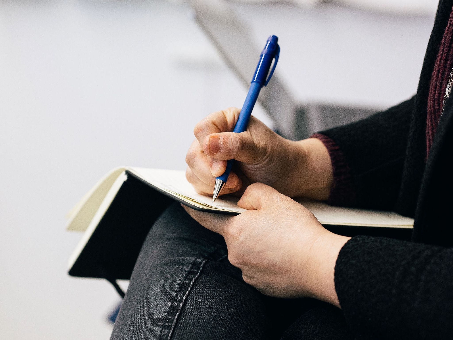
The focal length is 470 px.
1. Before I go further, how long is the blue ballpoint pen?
13.0 centimeters
